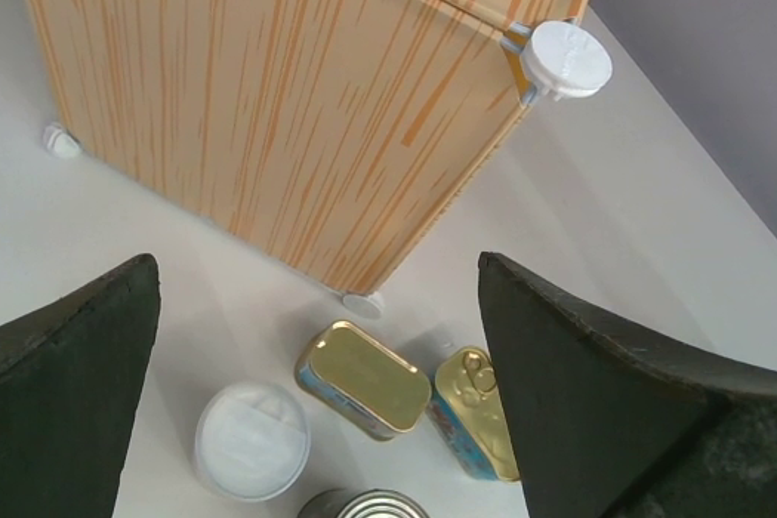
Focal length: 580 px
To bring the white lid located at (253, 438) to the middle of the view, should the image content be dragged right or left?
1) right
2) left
1
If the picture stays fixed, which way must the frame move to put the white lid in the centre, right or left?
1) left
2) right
1
